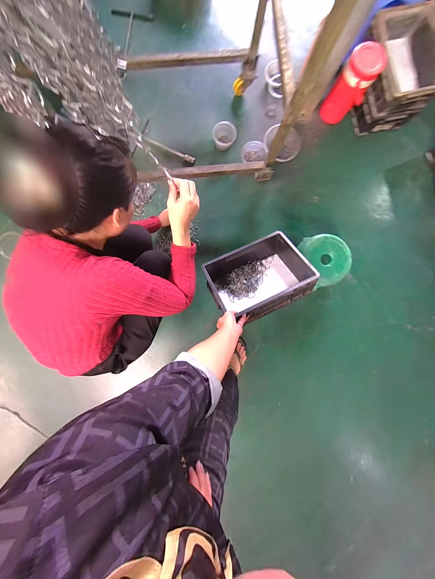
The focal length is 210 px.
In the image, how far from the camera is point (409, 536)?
4.346 feet

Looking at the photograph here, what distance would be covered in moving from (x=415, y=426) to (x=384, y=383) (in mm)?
281

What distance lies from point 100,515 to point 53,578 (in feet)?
0.095

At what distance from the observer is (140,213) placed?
101.2 cm

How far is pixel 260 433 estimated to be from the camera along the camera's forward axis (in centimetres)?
107.4

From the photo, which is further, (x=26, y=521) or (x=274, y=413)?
(x=274, y=413)

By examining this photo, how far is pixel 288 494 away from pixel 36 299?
146.1 centimetres

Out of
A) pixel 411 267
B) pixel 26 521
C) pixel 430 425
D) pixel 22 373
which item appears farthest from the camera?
pixel 430 425

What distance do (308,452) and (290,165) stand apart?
146.0cm

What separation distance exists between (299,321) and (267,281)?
13.02 inches

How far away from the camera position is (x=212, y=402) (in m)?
0.335

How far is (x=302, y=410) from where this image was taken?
108.7 cm

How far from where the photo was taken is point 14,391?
0.978 meters

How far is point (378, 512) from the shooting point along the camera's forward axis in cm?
130.9

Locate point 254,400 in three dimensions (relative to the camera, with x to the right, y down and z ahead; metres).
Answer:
(0.184, 0.546, 1.032)

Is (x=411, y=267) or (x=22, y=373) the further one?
(x=411, y=267)

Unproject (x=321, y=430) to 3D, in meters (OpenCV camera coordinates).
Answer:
(0.549, 0.743, 1.101)

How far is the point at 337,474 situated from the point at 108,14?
8.706ft

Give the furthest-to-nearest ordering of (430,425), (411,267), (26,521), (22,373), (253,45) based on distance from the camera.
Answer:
(430,425) → (411,267) → (22,373) → (253,45) → (26,521)

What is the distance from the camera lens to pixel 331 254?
887mm

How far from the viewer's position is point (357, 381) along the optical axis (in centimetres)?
108.0

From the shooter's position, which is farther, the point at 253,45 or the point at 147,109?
the point at 147,109

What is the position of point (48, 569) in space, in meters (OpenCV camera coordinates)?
(-0.092, 0.152, 0.114)
